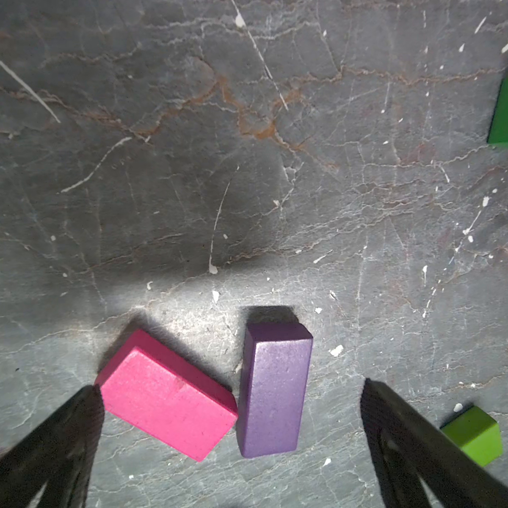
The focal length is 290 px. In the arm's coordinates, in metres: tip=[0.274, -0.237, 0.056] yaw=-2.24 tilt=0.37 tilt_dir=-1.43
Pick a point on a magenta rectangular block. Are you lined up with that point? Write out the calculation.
Magenta rectangular block: at (159, 394)
Where the gripper would land: (210, 338)
Offset right in the picture ≈ -0.024 m
Offset up in the picture ≈ -0.013 m
Picture right, in the arm's axes = (cos(yaw), sin(yaw)) = (cos(-2.24), sin(-2.24)) = (-0.620, -0.784)
Picture up, in the arm's axes = (-sin(yaw), cos(yaw)) = (0.784, -0.620)
Move = offset right × picture right + offset up × picture up = -0.024 × (-0.620, -0.784) + (-0.013) × (0.784, -0.620) = (0.005, 0.027) m
New position = tip + move = (0.274, -0.237) + (0.005, 0.027) = (0.279, -0.210) m
Length of the move = √(0.005² + 0.027²) = 0.027 m
Lined up (within 0.02 m)? 0.027 ≥ 0.02, so no
